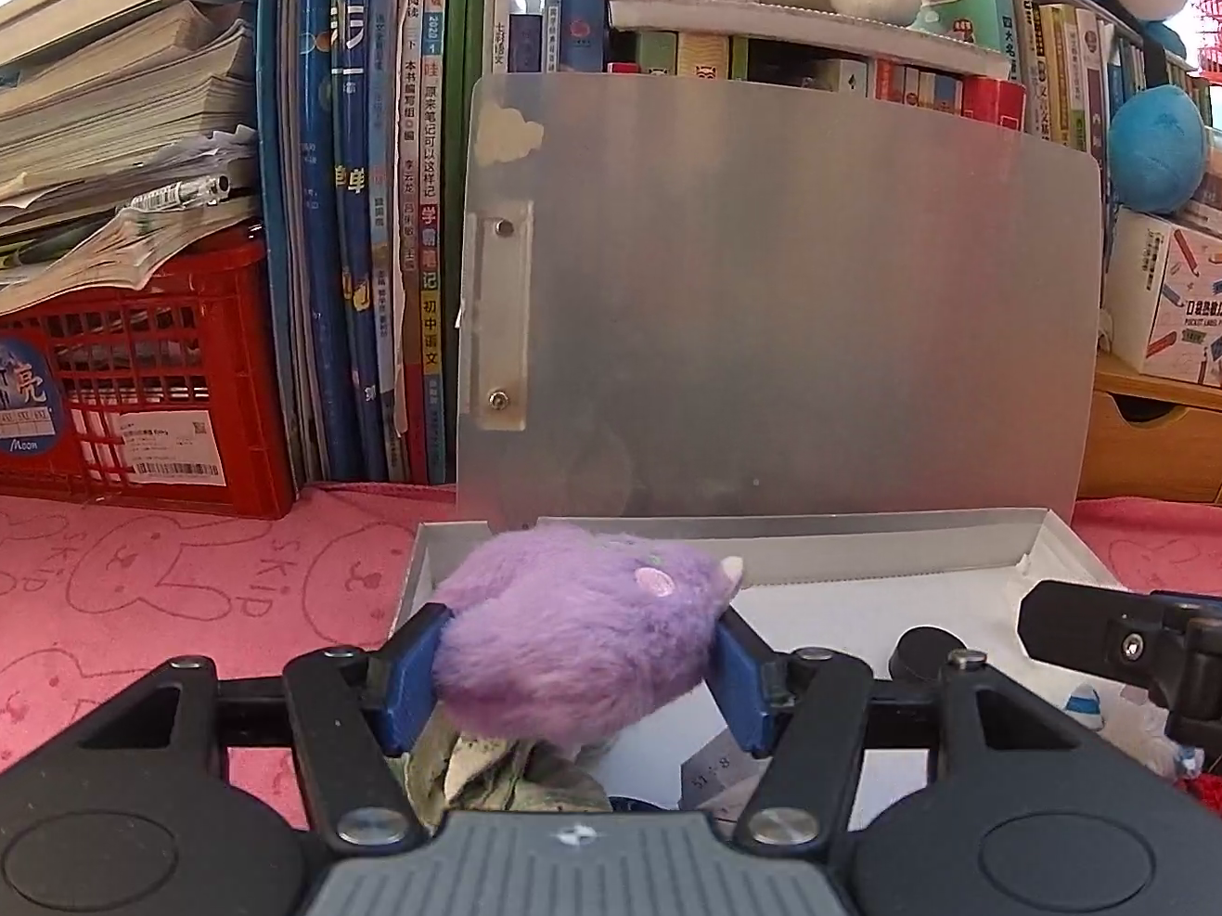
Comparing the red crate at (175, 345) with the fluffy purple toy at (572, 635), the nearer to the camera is the fluffy purple toy.
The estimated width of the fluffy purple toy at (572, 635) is 2.1 inches.
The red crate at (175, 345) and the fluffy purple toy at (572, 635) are 10.7 inches apart.
